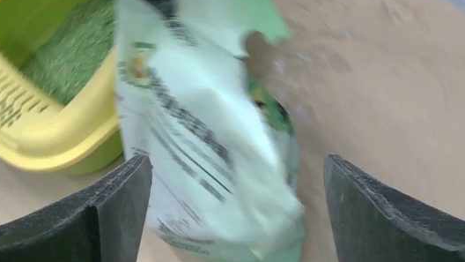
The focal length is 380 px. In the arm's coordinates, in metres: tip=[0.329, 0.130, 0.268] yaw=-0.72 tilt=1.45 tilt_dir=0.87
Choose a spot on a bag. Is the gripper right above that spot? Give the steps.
Bag: at (203, 120)
Where the gripper would land: (260, 237)
Error right in the picture ~ -0.034 m
Error up in the picture ~ 0.070 m
Picture right, in the arm's axes = (cos(yaw), sin(yaw)) = (cos(-0.72), sin(-0.72)) = (0.752, -0.659)
Picture up, in the arm's axes = (-sin(yaw), cos(yaw)) = (0.659, 0.752)
Move = error right * picture right + error up * picture up = -0.034 * (0.752, -0.659) + 0.070 * (0.659, 0.752) = (0.021, 0.075) m
Goal = tip + move = (0.329, 0.130) + (0.021, 0.075) = (0.350, 0.205) m
Length of the move = sqrt(0.021**2 + 0.075**2) = 0.078 m
Lined up (within 0.02 m)? 0.078 >= 0.02, so no
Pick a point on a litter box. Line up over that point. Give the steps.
Litter box: at (50, 137)
Where the gripper would land: (260, 237)
Error right in the picture ~ -0.196 m
Error up in the picture ~ 0.108 m
Picture right, in the arm's axes = (cos(yaw), sin(yaw)) = (cos(-0.72), sin(-0.72)) = (0.752, -0.659)
Picture up, in the arm's axes = (-sin(yaw), cos(yaw)) = (0.659, 0.752)
Move = error right * picture right + error up * picture up = -0.196 * (0.752, -0.659) + 0.108 * (0.659, 0.752) = (-0.076, 0.210) m
Goal = tip + move = (0.329, 0.130) + (-0.076, 0.210) = (0.253, 0.340) m
Length of the move = sqrt((-0.076)**2 + 0.210**2) = 0.223 m
Lined up before the move (within 0.02 m)? 0.223 >= 0.02, so no
